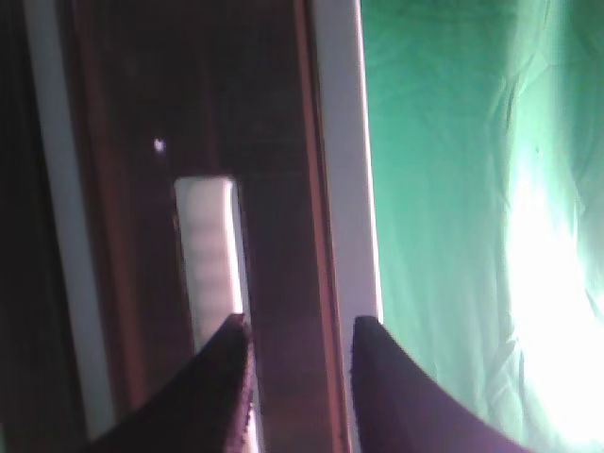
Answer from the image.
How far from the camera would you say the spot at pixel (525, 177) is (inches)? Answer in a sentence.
The spot at pixel (525, 177) appears at a camera distance of 14.8 inches.
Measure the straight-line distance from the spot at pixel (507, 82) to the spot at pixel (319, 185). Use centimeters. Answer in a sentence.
Between the spot at pixel (507, 82) and the spot at pixel (319, 185), the distance is 27.5 centimeters.
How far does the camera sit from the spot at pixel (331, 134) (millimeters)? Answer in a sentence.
Relative to the camera, the spot at pixel (331, 134) sits at a depth of 147 millimeters.
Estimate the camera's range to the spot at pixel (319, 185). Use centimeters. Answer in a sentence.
The distance from the camera to the spot at pixel (319, 185) is 15.0 centimeters.
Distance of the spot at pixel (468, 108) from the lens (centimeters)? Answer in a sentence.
The spot at pixel (468, 108) appears at a camera distance of 36.3 centimeters.
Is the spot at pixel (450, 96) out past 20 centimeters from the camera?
Yes.
